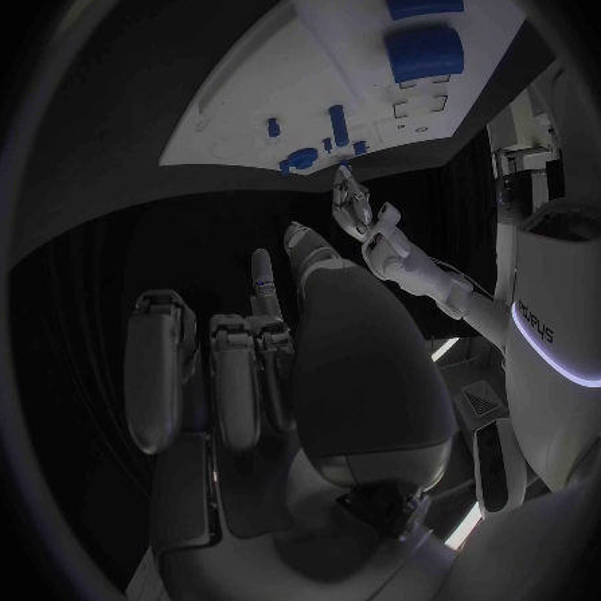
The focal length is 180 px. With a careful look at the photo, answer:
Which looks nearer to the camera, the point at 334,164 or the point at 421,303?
the point at 334,164

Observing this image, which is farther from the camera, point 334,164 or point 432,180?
point 432,180

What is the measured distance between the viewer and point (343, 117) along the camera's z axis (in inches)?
6.33

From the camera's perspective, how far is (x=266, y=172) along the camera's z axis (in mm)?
384

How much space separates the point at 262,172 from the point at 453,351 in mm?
2924

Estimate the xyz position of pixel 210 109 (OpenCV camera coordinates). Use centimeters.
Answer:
(-7.9, -13.2, 11.1)

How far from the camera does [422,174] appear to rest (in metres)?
1.01

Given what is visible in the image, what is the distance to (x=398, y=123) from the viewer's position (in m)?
0.21

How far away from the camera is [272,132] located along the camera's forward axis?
163 mm

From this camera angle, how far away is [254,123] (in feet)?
0.52

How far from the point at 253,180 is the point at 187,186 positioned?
172 millimetres

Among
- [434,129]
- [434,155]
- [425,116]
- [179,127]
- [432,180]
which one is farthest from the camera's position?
[432,180]

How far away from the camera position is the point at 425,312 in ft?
3.87

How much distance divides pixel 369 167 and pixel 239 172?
1.398 feet

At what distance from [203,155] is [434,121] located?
369 mm

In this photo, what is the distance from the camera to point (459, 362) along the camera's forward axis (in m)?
2.04

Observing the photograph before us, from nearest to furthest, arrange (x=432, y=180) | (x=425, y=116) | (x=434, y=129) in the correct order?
(x=425, y=116) → (x=434, y=129) → (x=432, y=180)

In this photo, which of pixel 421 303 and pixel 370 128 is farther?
pixel 421 303

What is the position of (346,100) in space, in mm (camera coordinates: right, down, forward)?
(49, -174, 146)

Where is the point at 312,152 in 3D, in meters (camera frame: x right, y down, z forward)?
(0.022, -0.224, 0.298)

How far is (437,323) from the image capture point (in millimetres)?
1176

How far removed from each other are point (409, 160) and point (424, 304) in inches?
39.08

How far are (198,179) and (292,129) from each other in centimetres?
20.3
